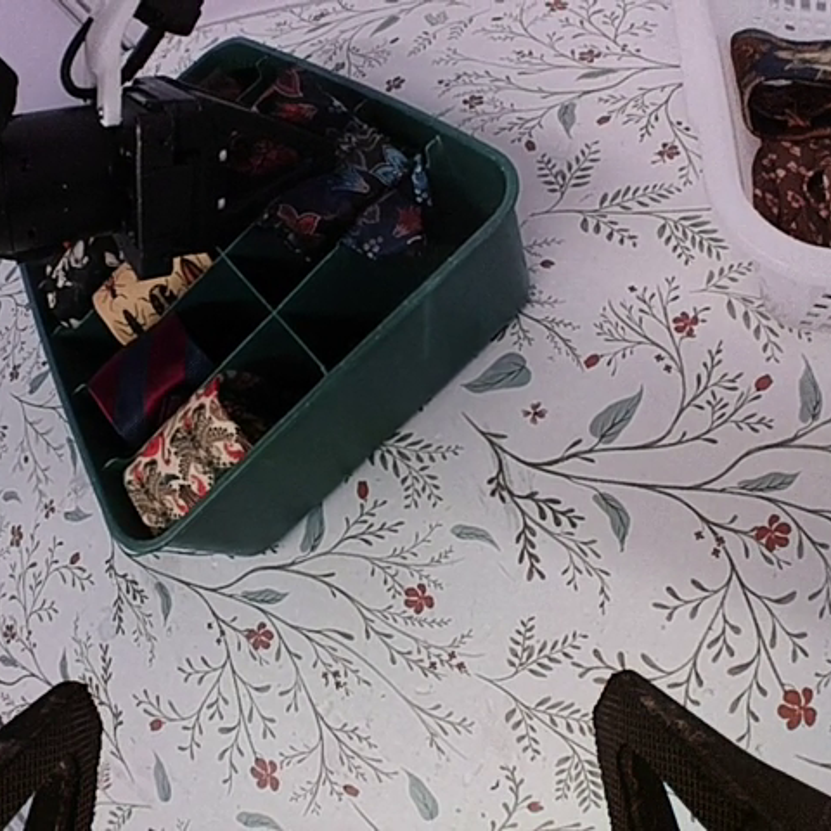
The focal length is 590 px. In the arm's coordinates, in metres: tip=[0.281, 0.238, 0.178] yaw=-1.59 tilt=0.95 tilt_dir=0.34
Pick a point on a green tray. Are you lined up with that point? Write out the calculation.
Green tray: pixel (374, 336)
Where the gripper would land, going straight down: (520, 674)
Offset right in the image ≈ -0.025 m
Offset up in the image ≈ 0.126 m
Image right, in the arm's axes = (cos(yaw), sin(yaw)) = (cos(-1.59), sin(-1.59)) = (-0.019, -1.000)
Image up, in the arm's axes = (-sin(yaw), cos(yaw)) = (1.000, -0.019)
Move = offset right × image right + offset up × image up = -0.025 × (-0.019, -1.000) + 0.126 × (1.000, -0.019) = (0.126, 0.023) m
Target = tip + move = (0.281, 0.238) + (0.126, 0.023) = (0.407, 0.261) m
Distance to move = √(0.126² + 0.023²) = 0.128 m
Lined up (within 0.02 m)? 0.128 ≥ 0.02, so no
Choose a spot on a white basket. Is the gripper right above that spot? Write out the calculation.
White basket: pixel (816, 286)
Where the gripper would land, going straight down: (520, 674)
Offset right in the image ≈ 0.128 m
Offset up in the image ≈ 0.095 m
Image right, in the arm's axes = (cos(yaw), sin(yaw)) = (cos(-1.59), sin(-1.59)) = (-0.019, -1.000)
Image up, in the arm's axes = (-sin(yaw), cos(yaw)) = (1.000, -0.019)
Move = offset right × image right + offset up × image up = 0.128 × (-0.019, -1.000) + 0.095 × (1.000, -0.019) = (0.093, -0.130) m
Target = tip + move = (0.281, 0.238) + (0.093, -0.130) = (0.374, 0.108) m
Distance to move = √(0.093² + (-0.130)²) = 0.160 m
Lined up (within 0.02 m)? 0.160 ≥ 0.02, so no
